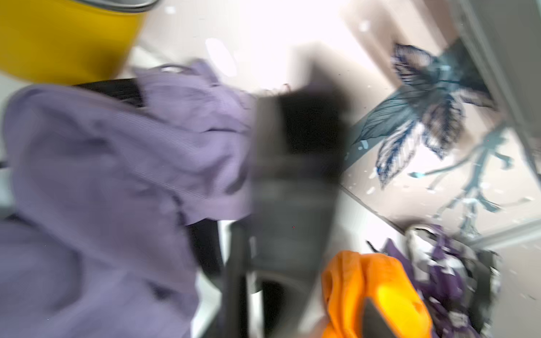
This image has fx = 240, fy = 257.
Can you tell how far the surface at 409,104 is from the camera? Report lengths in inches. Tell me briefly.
Estimated at 18.4 inches.
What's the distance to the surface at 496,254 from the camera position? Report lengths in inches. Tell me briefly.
I'd estimate 25.3 inches.
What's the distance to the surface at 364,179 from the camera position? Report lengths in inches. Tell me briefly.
About 24.7 inches.
